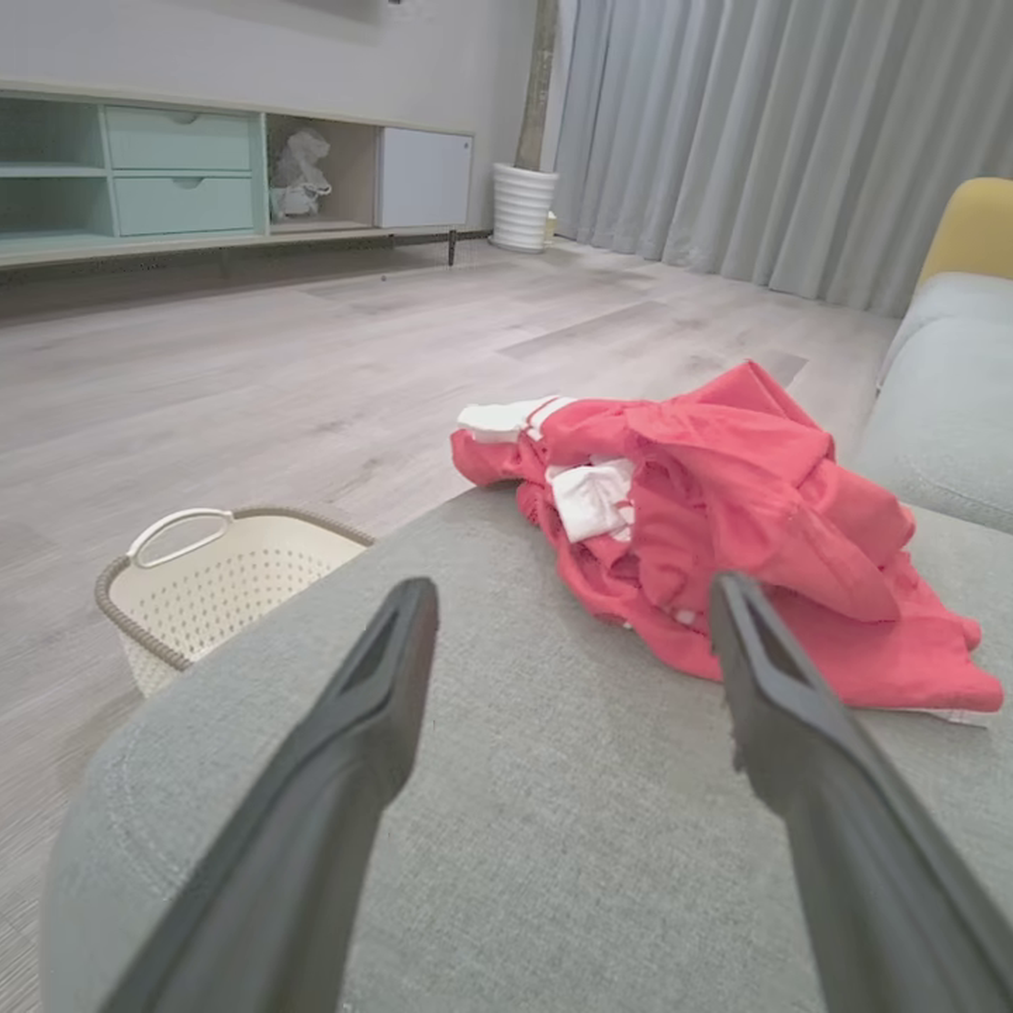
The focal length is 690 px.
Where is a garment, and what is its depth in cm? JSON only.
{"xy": [740, 501], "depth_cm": 24.5}
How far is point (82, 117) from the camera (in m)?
1.52
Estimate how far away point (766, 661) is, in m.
0.08
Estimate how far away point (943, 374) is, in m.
0.97
